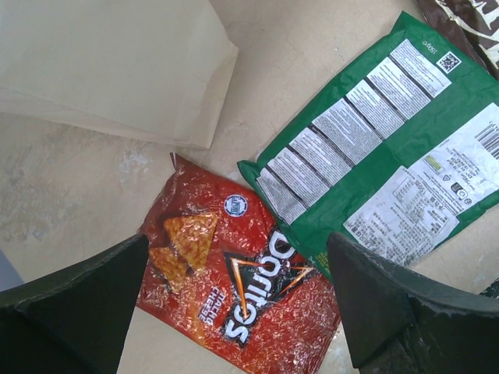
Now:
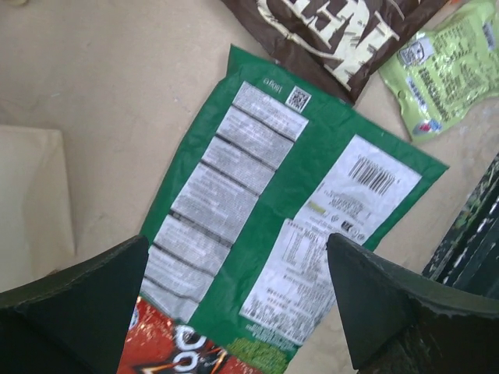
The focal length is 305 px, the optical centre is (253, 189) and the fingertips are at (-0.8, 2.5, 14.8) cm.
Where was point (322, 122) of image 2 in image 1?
[464, 86]
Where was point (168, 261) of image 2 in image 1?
[296, 162]
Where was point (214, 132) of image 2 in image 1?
[364, 75]
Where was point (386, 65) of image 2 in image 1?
out of view
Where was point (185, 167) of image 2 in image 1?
[330, 97]
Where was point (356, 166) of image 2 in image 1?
[485, 131]
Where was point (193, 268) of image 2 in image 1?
[316, 174]
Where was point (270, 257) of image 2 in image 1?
[382, 187]
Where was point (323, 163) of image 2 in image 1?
[454, 122]
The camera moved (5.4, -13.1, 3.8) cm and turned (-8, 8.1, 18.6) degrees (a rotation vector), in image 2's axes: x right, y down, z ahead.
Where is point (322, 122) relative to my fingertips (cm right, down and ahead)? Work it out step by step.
In image 1: (464, 86)
Lens distortion: small
Without the rotation = (464, 86) rotated by (8, -8.1, -18.6) degrees = (370, -10)
Shift in y = -10 - 122 = -132 px
Pixels from centre = -10 - 189 = -199 px
Depth = (focal length * move down - pixels from centre * move ahead) / shift = (305 * (-13.1) - (-199) * 3.8) / (-132) = (-3995.5 - (-756.2)) / (-132) = -3239.3 / (-132) = 24.5 cm
Right of the camera = (x - centre x) * depth / focal length = (322 - 253) * 24.5 / 305 = 5.5 cm
Down from the camera = (y - centre y) * depth / focal length = (122 - 189) * 24.5 / 305 = -5.4 cm
Offset = (right, down, depth) - fingertips = (5.5, -5.4, 24.5) - (-0.8, 2.5, 14.8) = (6.3, -7.9, 9.7) cm
Would closing now pinch that exact spot? no
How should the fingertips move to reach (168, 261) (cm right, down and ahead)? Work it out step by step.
In image 1: (296, 162)
Lens distortion: small
Without the rotation = (296, 162) rotated by (8, -8.1, -18.6) degrees = (236, 114)
Shift in y = 114 - 261 = -147 px
Pixels from centre = 114 - 189 = -75 px
Depth = (focal length * move down - pixels from centre * move ahead) / shift = (305 * (-13.1) - (-75) * 3.8) / (-147) = (-3995.5 - (-285)) / (-147) = -3710.5 / (-147) = 25.2 cm
Right of the camera = (x - centre x) * depth / focal length = (168 - 253) * 25.2 / 305 = -7.0 cm
Down from the camera = (y - centre y) * depth / focal length = (261 - 189) * 25.2 / 305 = 5.9 cm
Offset = (right, down, depth) - fingertips = (-7.0, 5.9, 25.2) - (-0.8, 2.5, 14.8) = (-6.2, 3.4, 10.4) cm
Would closing now pinch that exact spot? no
